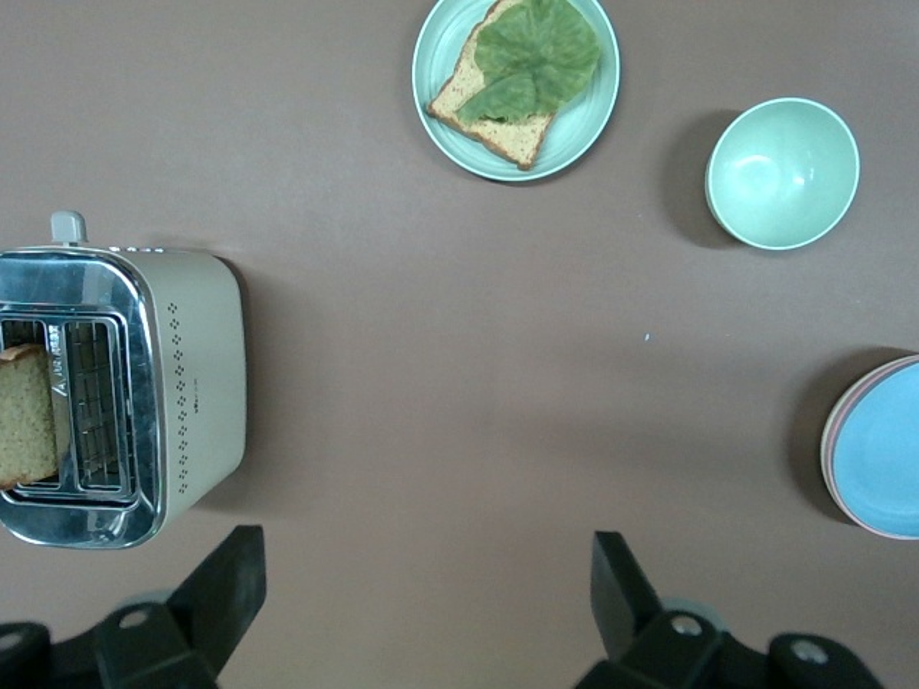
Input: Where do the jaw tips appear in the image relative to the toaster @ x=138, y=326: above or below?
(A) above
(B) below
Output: (B) below
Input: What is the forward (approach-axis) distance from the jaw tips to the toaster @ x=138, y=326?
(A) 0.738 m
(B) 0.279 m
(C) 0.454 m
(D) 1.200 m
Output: (B) 0.279 m
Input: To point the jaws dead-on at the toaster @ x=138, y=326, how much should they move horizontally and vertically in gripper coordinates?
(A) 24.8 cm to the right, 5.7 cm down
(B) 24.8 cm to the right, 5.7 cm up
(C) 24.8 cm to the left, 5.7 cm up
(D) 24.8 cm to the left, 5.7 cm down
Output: (C) 24.8 cm to the left, 5.7 cm up
